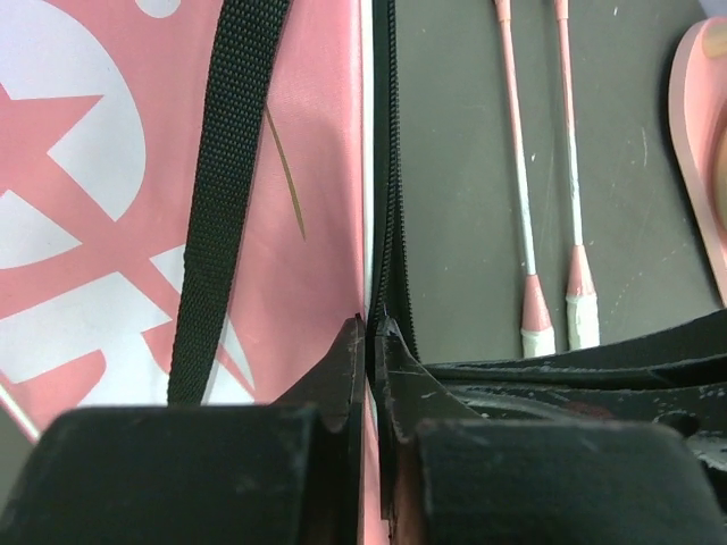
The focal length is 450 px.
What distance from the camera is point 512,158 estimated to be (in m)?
0.354

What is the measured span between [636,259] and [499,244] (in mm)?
211

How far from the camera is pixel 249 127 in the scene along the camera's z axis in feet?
0.506

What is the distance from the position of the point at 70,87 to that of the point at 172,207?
0.060 meters

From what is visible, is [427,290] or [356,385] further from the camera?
[427,290]

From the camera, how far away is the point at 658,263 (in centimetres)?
48.8

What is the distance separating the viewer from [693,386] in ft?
0.387

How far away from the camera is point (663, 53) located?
466mm

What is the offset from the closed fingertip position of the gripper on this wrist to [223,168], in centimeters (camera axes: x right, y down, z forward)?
(-5.4, -5.7, 1.2)

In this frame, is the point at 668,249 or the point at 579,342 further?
the point at 668,249

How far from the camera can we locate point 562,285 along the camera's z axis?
399 millimetres

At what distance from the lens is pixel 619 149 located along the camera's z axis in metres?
0.433

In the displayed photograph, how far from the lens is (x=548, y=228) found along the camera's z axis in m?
0.382

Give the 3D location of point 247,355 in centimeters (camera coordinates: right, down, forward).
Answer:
(-5.4, 3.7, 19.6)

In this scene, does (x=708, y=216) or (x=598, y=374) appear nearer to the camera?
(x=598, y=374)

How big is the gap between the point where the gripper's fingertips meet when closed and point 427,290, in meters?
0.172

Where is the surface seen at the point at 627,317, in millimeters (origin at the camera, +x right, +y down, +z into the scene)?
(270, 46, 461)

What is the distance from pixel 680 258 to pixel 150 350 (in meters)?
0.562

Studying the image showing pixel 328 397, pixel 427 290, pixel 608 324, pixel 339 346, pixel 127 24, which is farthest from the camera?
pixel 608 324

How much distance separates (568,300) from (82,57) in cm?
39.0

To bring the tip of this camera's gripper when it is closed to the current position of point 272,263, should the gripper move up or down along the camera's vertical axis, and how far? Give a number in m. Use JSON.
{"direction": "up", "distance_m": 0.023}

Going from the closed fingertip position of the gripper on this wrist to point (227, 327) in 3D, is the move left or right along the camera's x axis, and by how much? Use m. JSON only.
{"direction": "left", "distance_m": 0.063}

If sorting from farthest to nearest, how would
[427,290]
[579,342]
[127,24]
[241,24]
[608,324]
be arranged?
1. [608,324]
2. [579,342]
3. [427,290]
4. [127,24]
5. [241,24]

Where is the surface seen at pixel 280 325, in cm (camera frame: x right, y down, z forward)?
(-3.7, 2.1, 18.3)

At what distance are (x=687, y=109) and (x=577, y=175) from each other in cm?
16.1

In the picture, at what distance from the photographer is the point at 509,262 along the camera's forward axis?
359 millimetres
